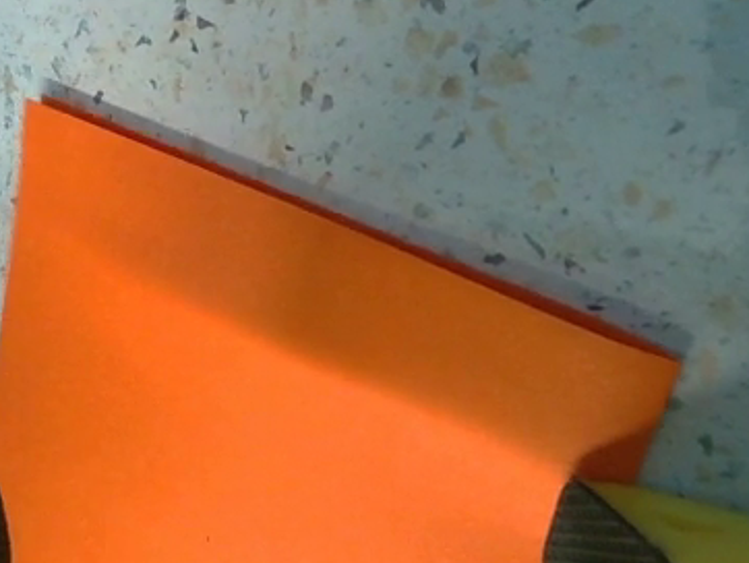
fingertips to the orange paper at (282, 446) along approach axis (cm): 1.9
